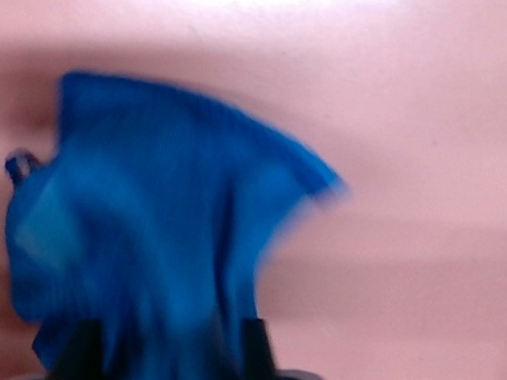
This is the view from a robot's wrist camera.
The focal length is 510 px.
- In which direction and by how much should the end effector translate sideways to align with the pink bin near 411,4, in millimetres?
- right: 84 mm
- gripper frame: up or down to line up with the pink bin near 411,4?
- up
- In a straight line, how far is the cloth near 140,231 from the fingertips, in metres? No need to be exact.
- 0.04 m
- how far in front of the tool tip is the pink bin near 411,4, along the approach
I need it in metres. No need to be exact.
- 0.03 m
